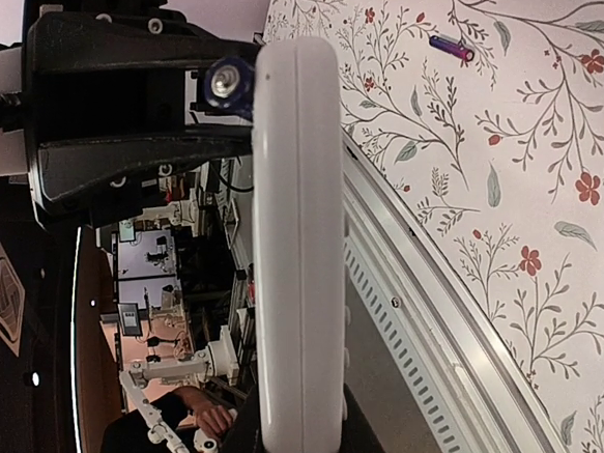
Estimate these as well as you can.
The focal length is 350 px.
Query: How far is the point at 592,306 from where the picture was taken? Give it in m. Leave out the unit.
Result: 0.157
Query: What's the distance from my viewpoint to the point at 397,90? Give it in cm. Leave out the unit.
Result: 30.7
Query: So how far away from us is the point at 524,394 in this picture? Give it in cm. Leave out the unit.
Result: 19.9
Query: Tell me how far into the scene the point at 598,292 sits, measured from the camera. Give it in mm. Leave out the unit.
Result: 153
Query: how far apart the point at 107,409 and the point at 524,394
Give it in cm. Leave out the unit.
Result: 474.2
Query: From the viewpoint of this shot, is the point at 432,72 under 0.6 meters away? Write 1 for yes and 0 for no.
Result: 1
